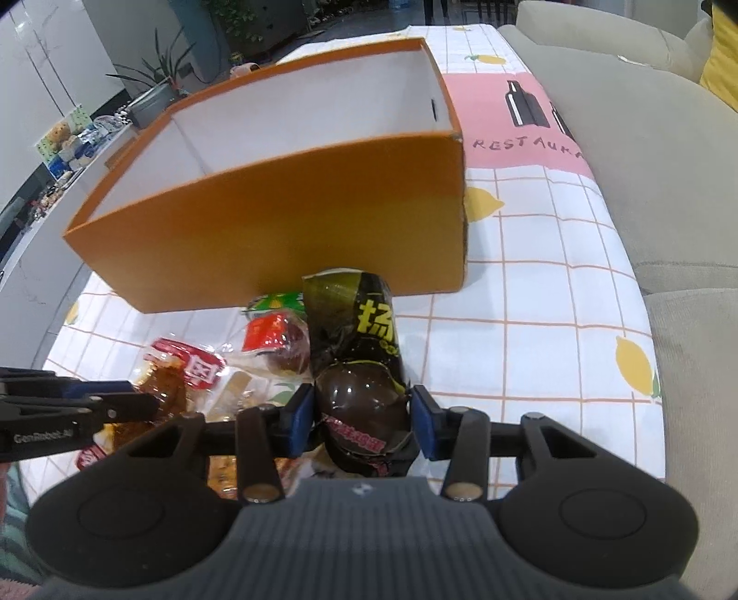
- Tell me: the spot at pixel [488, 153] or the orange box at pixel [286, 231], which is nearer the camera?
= orange box at pixel [286, 231]
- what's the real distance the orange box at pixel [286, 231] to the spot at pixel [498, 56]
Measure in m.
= 0.603
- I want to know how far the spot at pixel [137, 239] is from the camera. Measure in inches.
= 7.7
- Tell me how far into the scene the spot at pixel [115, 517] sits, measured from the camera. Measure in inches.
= 1.6
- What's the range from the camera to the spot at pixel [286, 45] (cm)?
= 263.2
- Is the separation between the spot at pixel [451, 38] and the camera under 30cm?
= No.
